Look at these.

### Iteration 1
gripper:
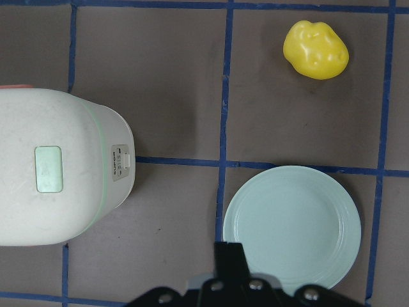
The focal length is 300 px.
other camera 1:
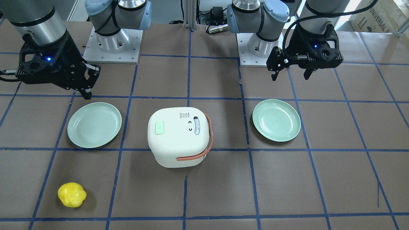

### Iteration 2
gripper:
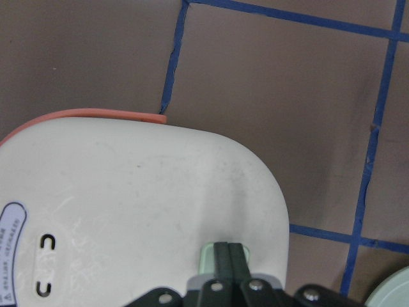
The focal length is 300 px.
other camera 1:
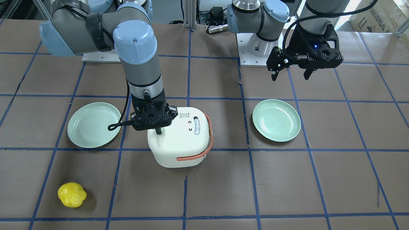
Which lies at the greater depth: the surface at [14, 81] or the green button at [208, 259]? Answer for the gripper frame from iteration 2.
surface at [14, 81]
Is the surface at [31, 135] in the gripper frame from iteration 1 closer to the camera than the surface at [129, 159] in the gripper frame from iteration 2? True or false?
false
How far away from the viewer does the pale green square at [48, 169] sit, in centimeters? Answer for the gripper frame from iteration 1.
28.6
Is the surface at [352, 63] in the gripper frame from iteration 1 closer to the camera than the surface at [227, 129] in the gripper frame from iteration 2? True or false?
false
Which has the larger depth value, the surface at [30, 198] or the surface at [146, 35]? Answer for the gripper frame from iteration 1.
surface at [146, 35]
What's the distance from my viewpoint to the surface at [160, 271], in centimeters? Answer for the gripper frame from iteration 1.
47.7
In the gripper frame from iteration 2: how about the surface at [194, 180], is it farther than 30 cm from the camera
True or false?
false
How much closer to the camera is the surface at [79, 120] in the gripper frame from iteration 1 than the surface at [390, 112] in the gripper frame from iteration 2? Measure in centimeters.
4.7
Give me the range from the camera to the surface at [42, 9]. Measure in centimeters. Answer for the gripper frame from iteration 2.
34.2
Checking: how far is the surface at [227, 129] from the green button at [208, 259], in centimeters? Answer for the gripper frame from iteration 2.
20.5
